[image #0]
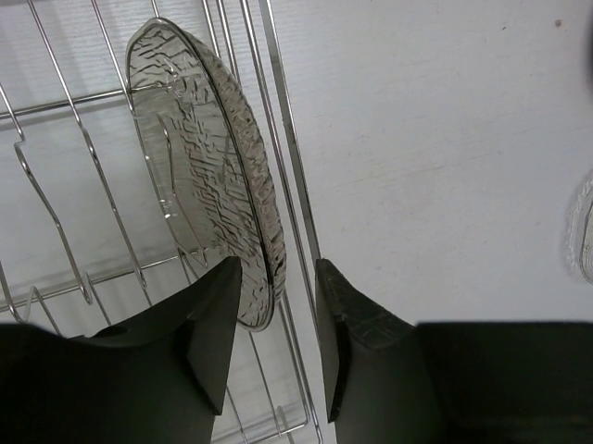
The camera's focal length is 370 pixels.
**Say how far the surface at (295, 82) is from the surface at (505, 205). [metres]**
0.237 m

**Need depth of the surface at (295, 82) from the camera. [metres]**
0.259 m

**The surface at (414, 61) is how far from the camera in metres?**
0.278 m

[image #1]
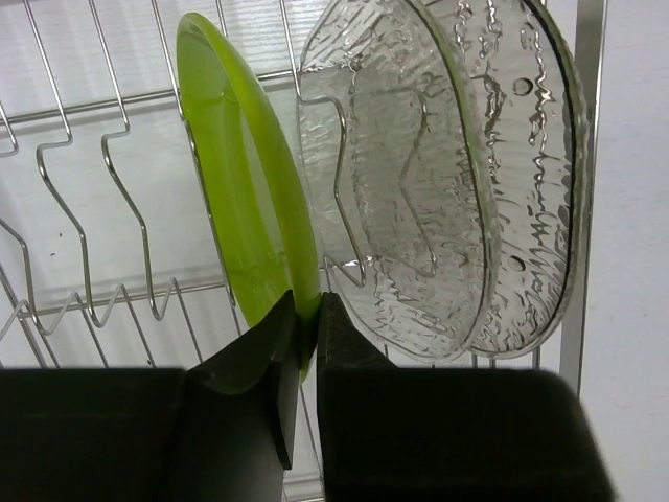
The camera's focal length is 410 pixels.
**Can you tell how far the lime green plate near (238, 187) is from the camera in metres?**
0.199 m

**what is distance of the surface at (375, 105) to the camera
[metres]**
0.184 m

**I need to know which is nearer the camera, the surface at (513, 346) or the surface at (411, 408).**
the surface at (411, 408)

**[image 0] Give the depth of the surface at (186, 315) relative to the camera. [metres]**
0.086 m

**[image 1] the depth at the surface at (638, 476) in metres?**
0.353 m

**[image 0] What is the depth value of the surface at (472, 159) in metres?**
0.321 m

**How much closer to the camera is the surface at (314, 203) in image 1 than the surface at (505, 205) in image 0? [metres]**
0.097 m

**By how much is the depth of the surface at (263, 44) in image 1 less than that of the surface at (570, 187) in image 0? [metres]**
0.142 m

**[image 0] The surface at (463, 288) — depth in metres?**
0.365 m

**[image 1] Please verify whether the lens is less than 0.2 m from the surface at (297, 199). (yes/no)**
yes

